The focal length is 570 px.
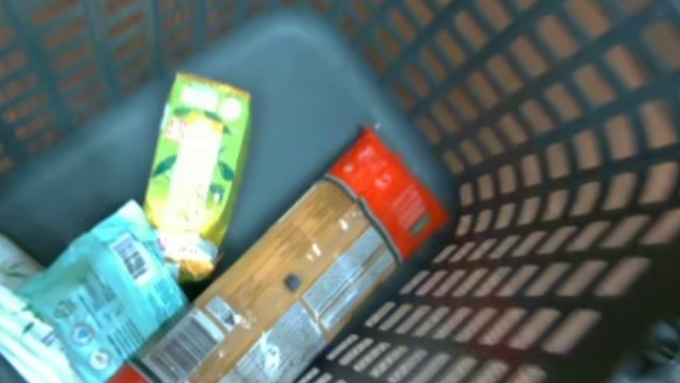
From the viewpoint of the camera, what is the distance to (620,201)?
30.9 cm

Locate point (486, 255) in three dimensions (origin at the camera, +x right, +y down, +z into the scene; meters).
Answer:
(0.094, 0.042, 0.373)

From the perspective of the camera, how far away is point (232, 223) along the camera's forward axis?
41.3 cm

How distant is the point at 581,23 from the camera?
317 mm

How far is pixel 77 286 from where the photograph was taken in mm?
317

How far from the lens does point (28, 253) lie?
341 mm

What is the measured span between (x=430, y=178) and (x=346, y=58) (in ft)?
0.390

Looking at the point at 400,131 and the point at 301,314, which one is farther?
the point at 400,131

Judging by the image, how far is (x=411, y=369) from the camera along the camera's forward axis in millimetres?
300

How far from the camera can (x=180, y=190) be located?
14.46 inches

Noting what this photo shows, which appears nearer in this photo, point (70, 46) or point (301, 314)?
point (70, 46)

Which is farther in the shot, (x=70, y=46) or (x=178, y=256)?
(x=178, y=256)

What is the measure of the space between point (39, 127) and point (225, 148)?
0.116 metres

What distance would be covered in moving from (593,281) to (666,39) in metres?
0.126

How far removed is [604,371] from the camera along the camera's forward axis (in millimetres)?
210

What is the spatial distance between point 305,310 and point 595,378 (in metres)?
0.195

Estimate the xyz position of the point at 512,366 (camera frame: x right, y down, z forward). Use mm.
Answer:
(74, 75, 245)

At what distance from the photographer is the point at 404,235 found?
0.420m

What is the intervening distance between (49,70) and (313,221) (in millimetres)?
187

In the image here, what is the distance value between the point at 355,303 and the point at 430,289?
0.170ft

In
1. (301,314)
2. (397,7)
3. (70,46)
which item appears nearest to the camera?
(70,46)

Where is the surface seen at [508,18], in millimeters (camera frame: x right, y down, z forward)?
(99, -102, 346)

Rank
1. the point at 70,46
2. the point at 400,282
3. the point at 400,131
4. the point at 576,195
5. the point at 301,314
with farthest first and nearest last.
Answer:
1. the point at 400,131
2. the point at 400,282
3. the point at 301,314
4. the point at 576,195
5. the point at 70,46
